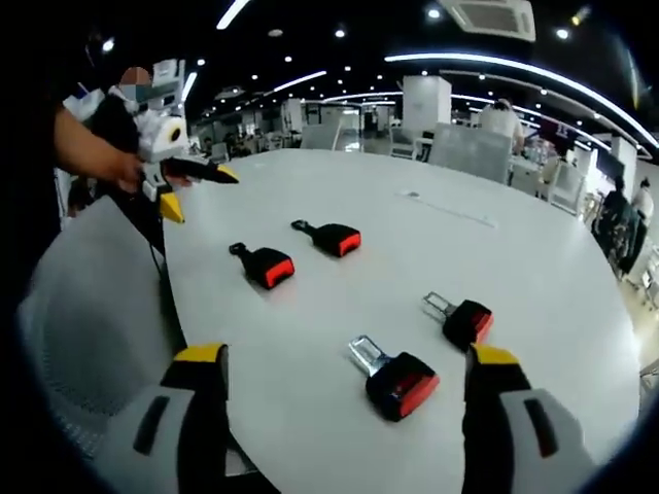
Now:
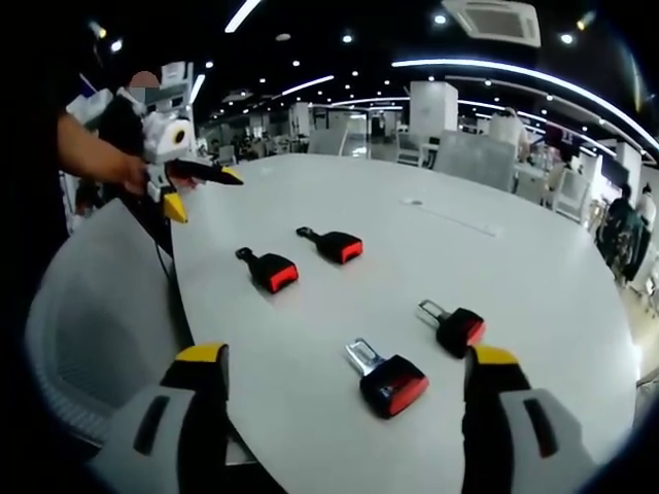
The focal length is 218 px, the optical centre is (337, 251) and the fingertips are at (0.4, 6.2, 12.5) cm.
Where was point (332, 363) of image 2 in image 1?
[334, 362]
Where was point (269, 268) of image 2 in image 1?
[264, 262]
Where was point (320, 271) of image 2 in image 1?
[317, 265]
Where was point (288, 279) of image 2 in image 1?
[284, 274]
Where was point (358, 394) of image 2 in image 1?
[364, 395]
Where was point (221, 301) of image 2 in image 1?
[215, 298]
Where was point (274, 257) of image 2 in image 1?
[269, 252]
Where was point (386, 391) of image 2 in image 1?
[394, 392]
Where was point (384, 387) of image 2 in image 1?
[392, 387]
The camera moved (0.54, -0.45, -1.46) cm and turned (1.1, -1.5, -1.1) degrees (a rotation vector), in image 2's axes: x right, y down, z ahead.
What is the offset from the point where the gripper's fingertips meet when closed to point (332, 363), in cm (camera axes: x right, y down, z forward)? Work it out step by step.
In image 1: (334, 362)
Lens distortion: small
With the camera's turn undone = (334, 362) rotated by (-1.1, 1.5, 1.1) degrees = (338, 367)
Disparity in x = 338 − 332 = 6 px, too small to triangulate
Depth ≈ 20.1 cm
Right of the camera ≈ -0.5 cm
Down from the camera ≈ 11.4 cm
Offset = (right, down, depth) − fingertips = (-0.5, 11.4, 20.1) − (0.4, 6.2, 12.5) = (-0.9, 5.2, 7.6) cm
Between the fingers? no
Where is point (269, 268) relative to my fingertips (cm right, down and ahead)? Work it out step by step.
In image 1: (264, 262)
Lens distortion: small
With the camera's turn undone = (264, 262) rotated by (-1.1, 1.5, 1.1) degrees = (270, 265)
Disparity in y = 265 − 268 = -3 px, too small to triangulate
Depth ≈ 28.8 cm
Right of the camera ≈ -9.3 cm
Down from the camera ≈ 2.3 cm
Offset = (right, down, depth) − fingertips = (-9.3, 2.3, 28.8) − (0.4, 6.2, 12.5) = (-9.7, -3.9, 16.3) cm
Between the fingers? no
